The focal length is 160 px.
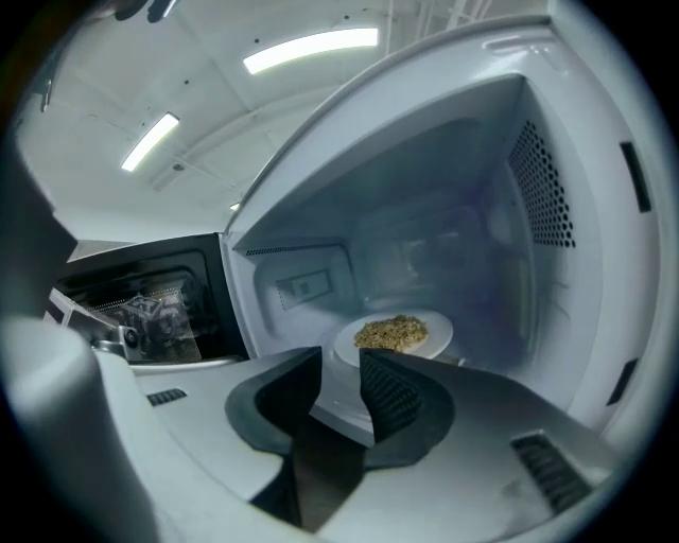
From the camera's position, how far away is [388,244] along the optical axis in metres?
0.33

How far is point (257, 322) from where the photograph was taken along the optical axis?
201 mm

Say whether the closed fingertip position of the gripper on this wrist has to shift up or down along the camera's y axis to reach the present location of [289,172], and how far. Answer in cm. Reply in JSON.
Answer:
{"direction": "up", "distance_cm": 11.4}

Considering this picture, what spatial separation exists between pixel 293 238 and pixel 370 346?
0.626ft

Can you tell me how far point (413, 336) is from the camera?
0.17 metres

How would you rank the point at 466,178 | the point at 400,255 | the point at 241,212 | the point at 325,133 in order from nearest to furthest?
the point at 325,133 < the point at 466,178 < the point at 241,212 < the point at 400,255

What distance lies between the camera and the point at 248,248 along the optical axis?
7.96 inches

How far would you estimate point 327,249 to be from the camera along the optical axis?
34.0cm

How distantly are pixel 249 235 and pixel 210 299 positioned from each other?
0.10 metres

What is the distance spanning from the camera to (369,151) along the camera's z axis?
2.58 inches

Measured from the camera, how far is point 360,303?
0.38 m

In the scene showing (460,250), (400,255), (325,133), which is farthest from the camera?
(400,255)

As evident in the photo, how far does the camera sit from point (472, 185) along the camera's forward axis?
12.6cm

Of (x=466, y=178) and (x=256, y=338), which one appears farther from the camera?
(x=256, y=338)

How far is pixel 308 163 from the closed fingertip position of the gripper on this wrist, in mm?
115

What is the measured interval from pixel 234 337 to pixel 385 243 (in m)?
0.32

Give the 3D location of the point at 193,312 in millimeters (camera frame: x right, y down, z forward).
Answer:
(-189, 58, 159)

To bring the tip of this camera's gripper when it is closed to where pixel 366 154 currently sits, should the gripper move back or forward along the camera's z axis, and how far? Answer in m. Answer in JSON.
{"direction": "back", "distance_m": 0.039}

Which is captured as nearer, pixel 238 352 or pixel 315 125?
pixel 315 125

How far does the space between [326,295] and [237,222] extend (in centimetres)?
23.3

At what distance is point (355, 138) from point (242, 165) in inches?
160.09

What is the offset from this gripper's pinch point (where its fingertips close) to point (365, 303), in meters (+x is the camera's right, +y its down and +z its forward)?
(0.069, 0.036, 0.279)

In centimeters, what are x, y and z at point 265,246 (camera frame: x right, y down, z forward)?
(-10.8, -3.1, 21.8)

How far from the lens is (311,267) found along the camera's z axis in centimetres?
32.3

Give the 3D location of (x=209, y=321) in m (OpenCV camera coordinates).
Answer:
(-0.169, 0.070, 0.167)

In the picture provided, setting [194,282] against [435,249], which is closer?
[194,282]

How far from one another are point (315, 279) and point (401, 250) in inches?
7.41
